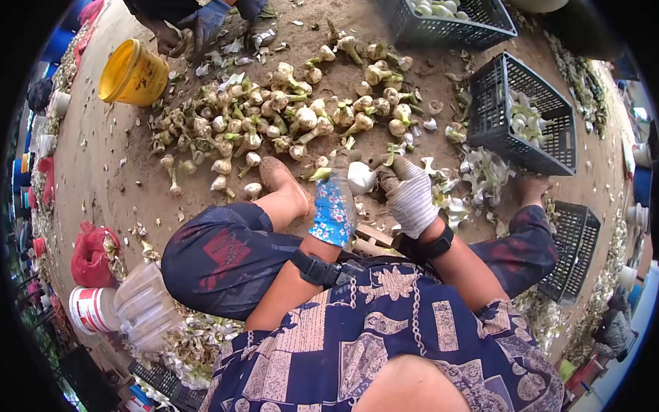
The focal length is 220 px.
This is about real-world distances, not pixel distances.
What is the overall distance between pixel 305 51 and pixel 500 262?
0.820m

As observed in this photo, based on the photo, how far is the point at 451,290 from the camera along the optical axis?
25.0 centimetres

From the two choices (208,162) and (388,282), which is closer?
(388,282)

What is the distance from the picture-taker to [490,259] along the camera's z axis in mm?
377

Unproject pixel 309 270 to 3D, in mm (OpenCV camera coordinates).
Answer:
(-27, 87, 285)

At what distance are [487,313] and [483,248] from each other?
21.9 cm

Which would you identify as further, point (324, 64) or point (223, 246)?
point (324, 64)

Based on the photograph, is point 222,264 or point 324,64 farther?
point 324,64

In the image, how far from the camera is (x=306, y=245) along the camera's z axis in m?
0.297

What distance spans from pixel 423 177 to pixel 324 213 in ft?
0.471

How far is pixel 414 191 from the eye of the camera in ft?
0.896

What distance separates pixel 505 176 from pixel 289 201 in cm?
66.9

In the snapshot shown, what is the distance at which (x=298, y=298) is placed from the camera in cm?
27.5

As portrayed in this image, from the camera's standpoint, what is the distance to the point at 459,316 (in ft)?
0.645

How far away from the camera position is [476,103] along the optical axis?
566 mm

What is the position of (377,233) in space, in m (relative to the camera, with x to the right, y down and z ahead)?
(0.145, 0.083, 0.648)

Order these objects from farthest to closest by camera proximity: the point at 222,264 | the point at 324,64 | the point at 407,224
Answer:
the point at 324,64 → the point at 407,224 → the point at 222,264

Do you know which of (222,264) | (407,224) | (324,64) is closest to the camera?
(222,264)

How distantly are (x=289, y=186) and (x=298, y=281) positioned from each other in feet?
1.021

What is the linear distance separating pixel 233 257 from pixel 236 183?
0.450m

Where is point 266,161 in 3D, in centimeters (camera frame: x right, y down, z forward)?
(-18.6, -13.0, 61.6)

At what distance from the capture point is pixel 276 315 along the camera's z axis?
0.267 meters

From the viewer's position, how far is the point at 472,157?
61.0 centimetres
